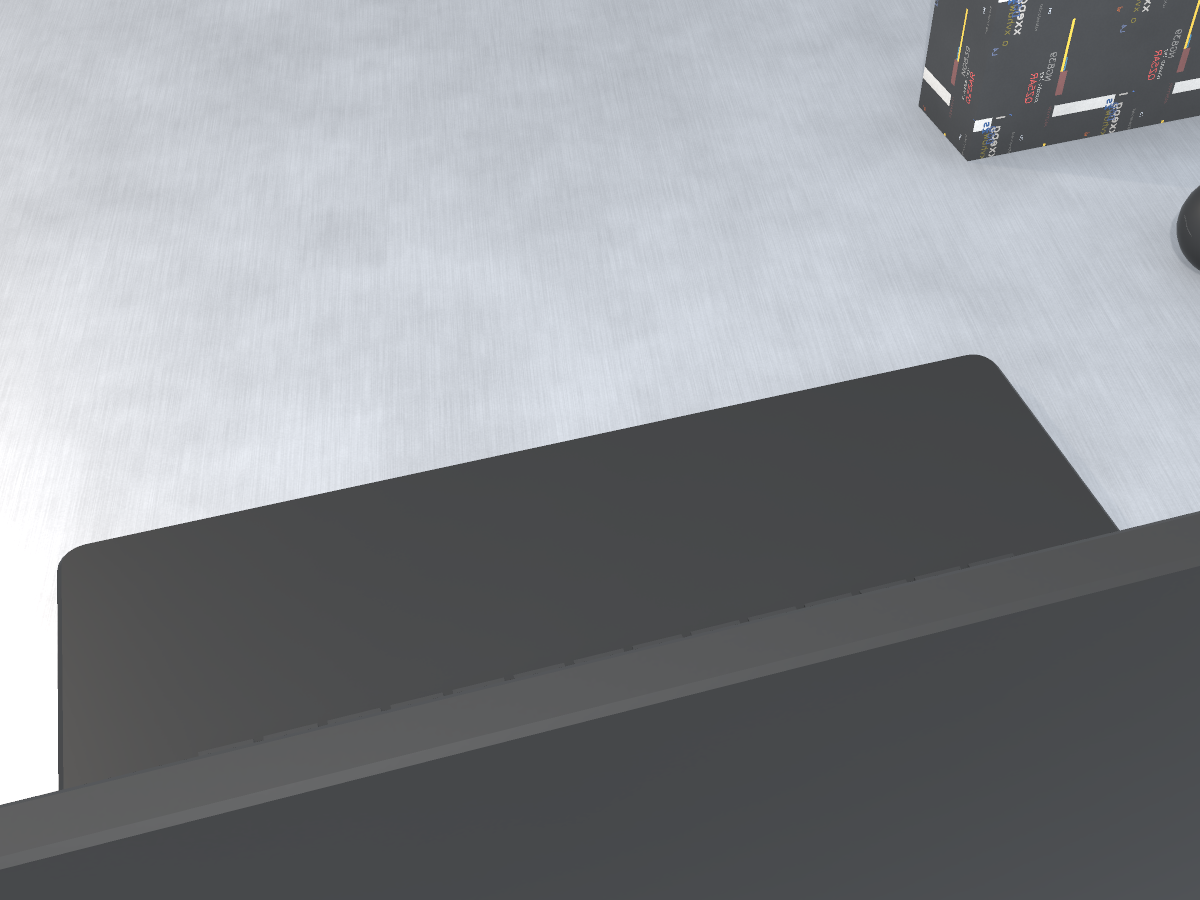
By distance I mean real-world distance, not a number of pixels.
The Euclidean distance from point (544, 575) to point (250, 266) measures 226 mm.
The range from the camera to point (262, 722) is 411 mm.
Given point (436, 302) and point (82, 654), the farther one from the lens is point (436, 302).
